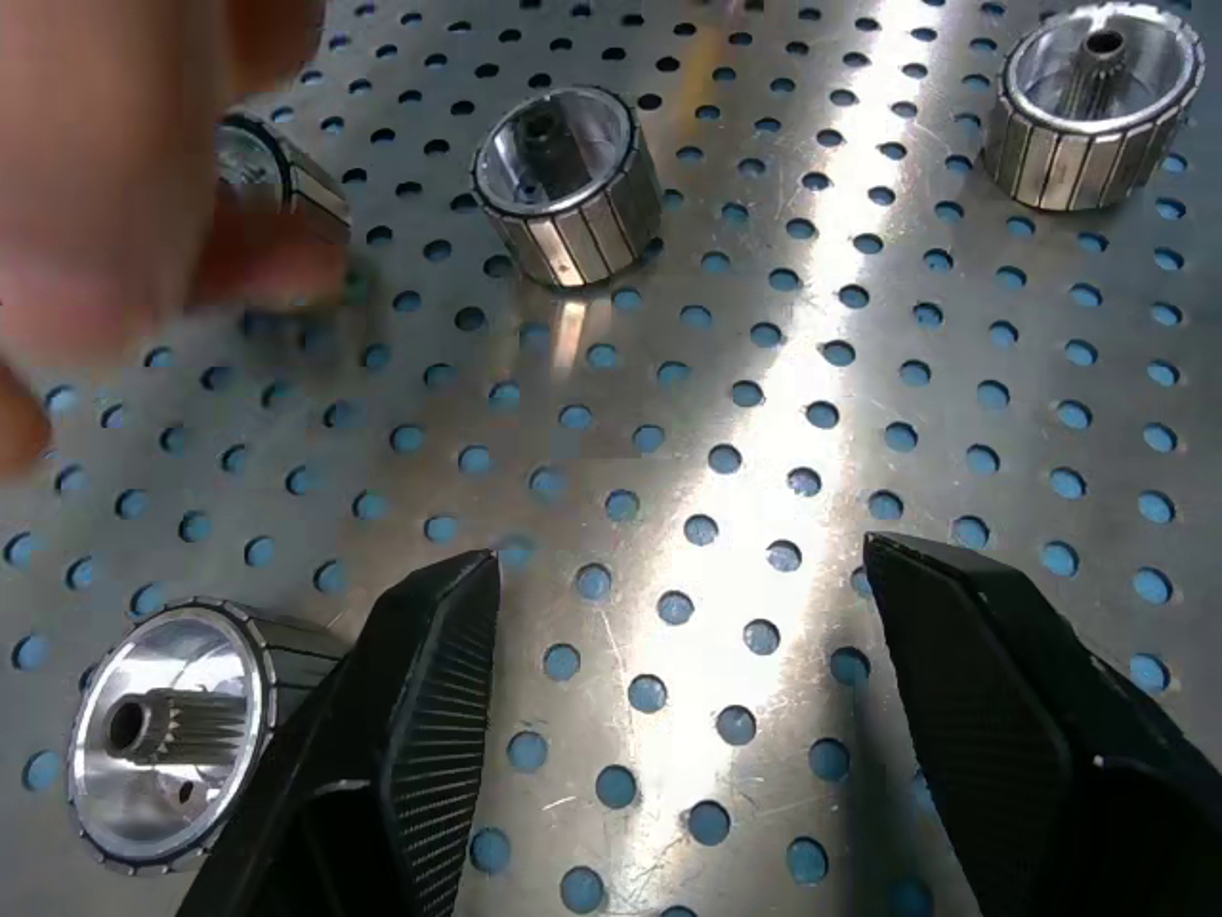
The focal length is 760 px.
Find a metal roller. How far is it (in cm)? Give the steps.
Position in the image: (1100, 85)
Opposite edges: (1004, 62), (1167, 144)
Apparent size = sqrt((1167 - 1004)**2 + (144 - 62)**2) = 182 px
Actual size ~ 3.4 cm
Depth = focal length * actual size / apparent size = 760 * 3.4 / 182 = 14.2 cm
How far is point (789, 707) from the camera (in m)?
0.114
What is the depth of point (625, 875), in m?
0.105
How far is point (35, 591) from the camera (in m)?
0.140
